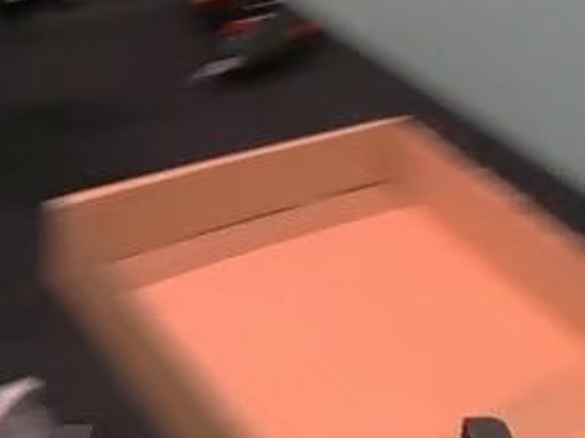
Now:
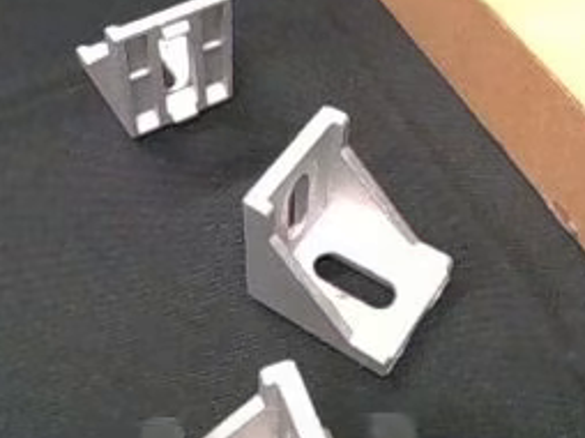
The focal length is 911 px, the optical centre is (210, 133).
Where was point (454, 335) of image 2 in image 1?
out of view
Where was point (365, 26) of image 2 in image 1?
[65, 315]
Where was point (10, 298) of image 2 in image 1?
out of view
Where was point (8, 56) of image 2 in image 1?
out of view
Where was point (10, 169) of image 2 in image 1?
out of view
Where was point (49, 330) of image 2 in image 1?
out of view
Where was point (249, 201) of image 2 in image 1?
out of view
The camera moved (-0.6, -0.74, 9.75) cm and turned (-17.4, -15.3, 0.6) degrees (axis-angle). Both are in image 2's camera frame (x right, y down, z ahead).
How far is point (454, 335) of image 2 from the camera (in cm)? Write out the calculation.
Match in image 1: out of view, so can't triangulate
Depth by eye ~ 21.8 cm
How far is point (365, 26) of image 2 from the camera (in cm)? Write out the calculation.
Match in image 1: (65, 315)
Lens distortion: small
Corrected for the turn = (65, 315) rotated by (17.4, 15.3, -0.6) degrees = (312, 34)
Disparity in x = 312 - 365 = -53 px
Pixels from centre = 312 - 210 = 102 px
Depth = (focal length * move right - pixels from centre * move ahead) / disparity = (911 * (-0.6) - 102 * 9.75) / (-53) = (-546.6 - 994.5) / (-53) = -1541.1 / (-53) = 29.1 cm
